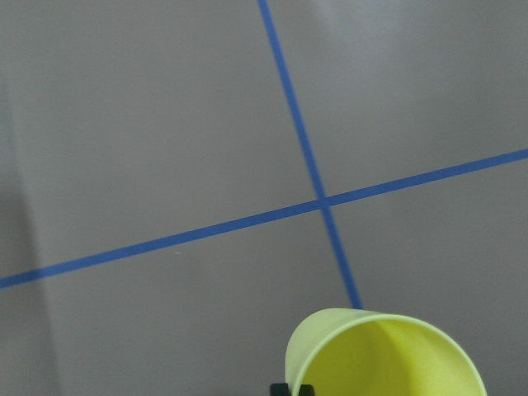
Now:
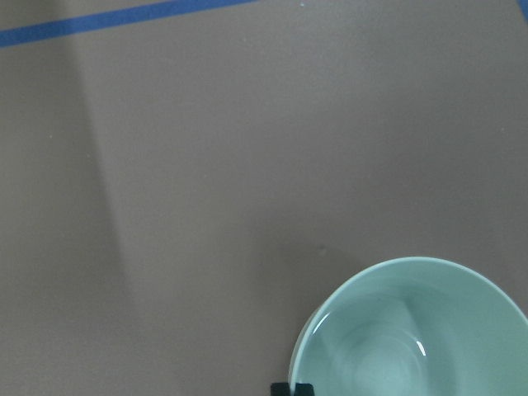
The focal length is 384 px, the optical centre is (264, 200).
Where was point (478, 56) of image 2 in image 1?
[292, 284]
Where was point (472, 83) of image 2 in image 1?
[284, 304]
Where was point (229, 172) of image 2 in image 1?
[120, 365]
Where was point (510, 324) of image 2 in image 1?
out of view
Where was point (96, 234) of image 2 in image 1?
out of view
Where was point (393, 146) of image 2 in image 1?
[222, 349]
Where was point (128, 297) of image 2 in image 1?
out of view
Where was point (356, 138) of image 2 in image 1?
[199, 343]
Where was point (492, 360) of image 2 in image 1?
out of view
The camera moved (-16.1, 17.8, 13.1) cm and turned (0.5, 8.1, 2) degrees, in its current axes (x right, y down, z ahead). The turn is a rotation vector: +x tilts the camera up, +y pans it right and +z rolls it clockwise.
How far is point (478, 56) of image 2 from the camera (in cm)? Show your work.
In image 1: (292, 284)
Lens distortion: small
With the camera's turn undone = (292, 284) rotated by (-0.5, -8.1, -2) degrees = (241, 287)
Disparity in x = 241 - 478 = -237 px
Pixels from centre = 241 - 264 = -23 px
Depth = (focal length · move right - pixels from centre · move ahead) / disparity = (384 · (-16.1) - (-23) · 13.1) / (-237) = (-6182.4 - (-301.3)) / (-237) = -5881.1 / (-237) = 24.8 cm
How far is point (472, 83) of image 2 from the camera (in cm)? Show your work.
In image 1: (284, 304)
Lens distortion: small
With the camera's turn undone = (284, 304) rotated by (-0.5, -8.1, -2) degrees = (233, 308)
Disparity in x = 233 - 472 = -239 px
Pixels from centre = 233 - 264 = -31 px
Depth = (focal length · move right - pixels from centre · move ahead) / disparity = (384 · (-16.1) - (-31) · 13.1) / (-239) = (-6182.4 - (-406.1)) / (-239) = -5776.3 / (-239) = 24.2 cm
